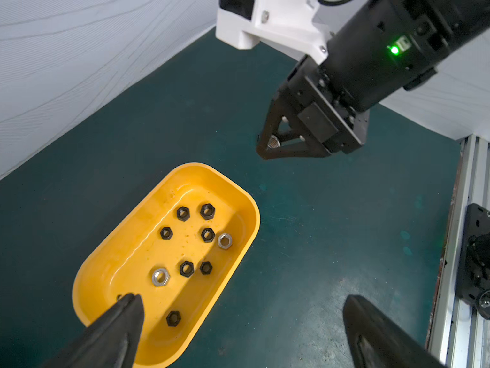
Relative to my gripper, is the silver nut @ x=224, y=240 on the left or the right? left
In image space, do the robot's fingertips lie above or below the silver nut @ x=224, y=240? below
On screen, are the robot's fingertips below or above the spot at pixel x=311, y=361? above
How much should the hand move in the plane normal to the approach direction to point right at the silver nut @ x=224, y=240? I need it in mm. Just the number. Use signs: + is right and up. [-32, -152]
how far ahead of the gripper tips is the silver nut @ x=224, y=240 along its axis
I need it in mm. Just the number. 221
